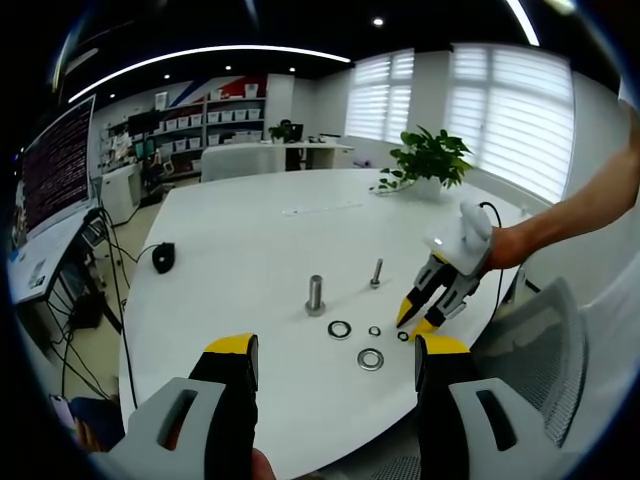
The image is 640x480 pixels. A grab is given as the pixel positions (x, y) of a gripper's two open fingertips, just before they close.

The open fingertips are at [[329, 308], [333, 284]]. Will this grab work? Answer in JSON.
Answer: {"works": false, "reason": "slips"}

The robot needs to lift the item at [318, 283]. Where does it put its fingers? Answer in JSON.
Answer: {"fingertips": [[299, 302], [330, 285]]}

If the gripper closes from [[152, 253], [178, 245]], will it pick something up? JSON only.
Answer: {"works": false, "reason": "off_balance"}

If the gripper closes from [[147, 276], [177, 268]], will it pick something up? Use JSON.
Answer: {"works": false, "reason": "slips"}

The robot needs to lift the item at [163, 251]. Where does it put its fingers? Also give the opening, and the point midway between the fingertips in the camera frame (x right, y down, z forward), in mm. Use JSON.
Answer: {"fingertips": [[151, 262], [178, 255]], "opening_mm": 77, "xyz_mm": [-388, 34, 381]}

